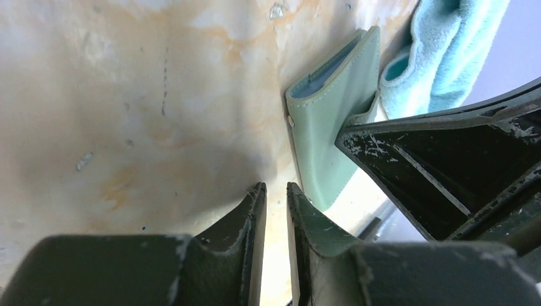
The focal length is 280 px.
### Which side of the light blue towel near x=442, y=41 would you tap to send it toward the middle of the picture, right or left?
right

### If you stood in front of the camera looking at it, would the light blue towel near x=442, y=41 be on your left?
yes

